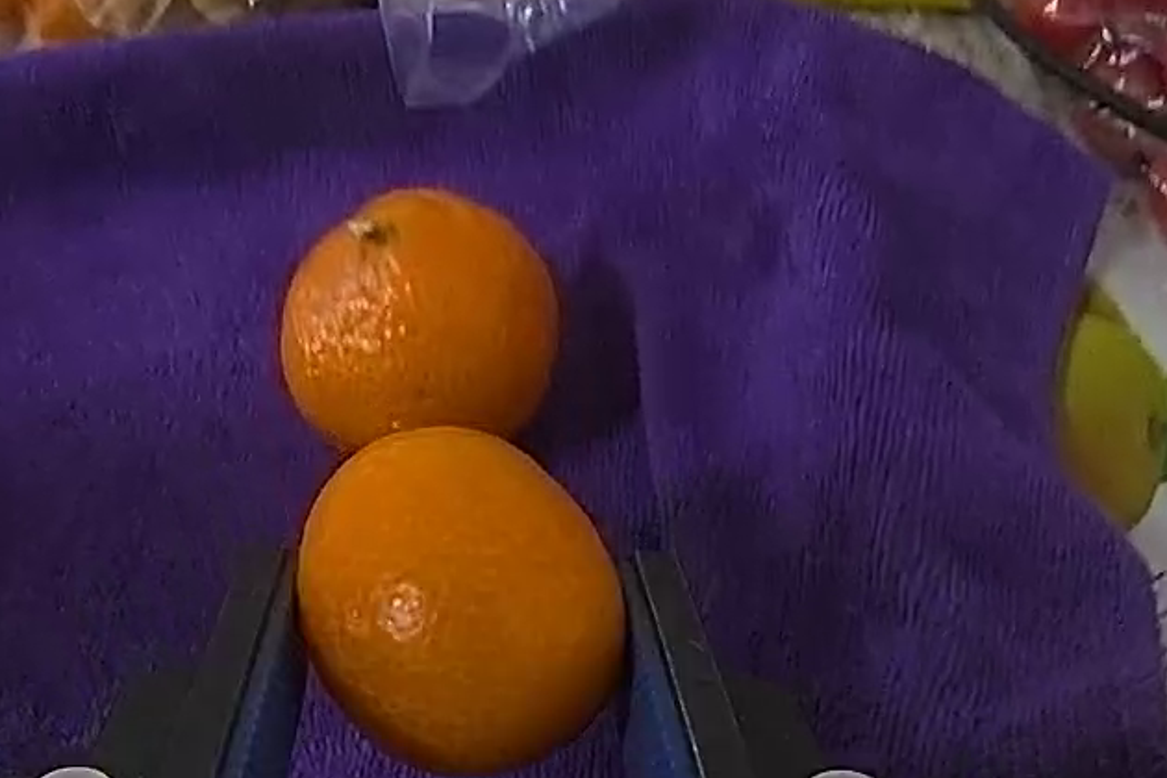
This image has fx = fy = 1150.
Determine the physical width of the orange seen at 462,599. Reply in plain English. The real-world width of the orange seen at 462,599 is close to 0.029 meters.
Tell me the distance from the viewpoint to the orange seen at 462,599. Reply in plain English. Looking through the camera, the orange seen at 462,599 is about 0.100 meters away.
